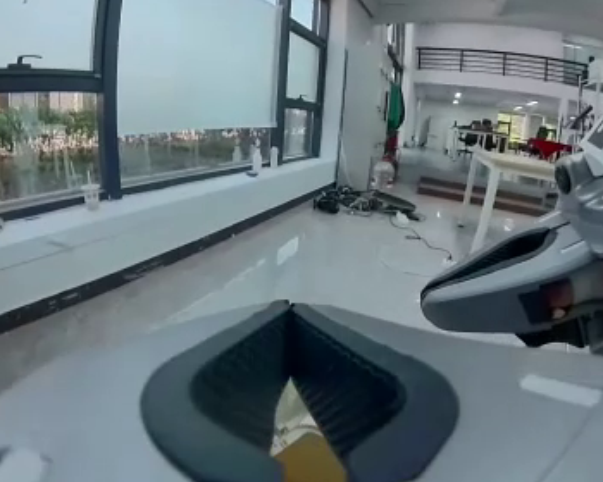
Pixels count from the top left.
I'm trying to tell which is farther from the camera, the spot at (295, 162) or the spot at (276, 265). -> spot at (295, 162)
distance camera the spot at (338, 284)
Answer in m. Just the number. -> 1.51
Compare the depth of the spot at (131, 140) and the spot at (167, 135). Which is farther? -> spot at (167, 135)
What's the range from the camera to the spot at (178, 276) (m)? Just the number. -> 1.43
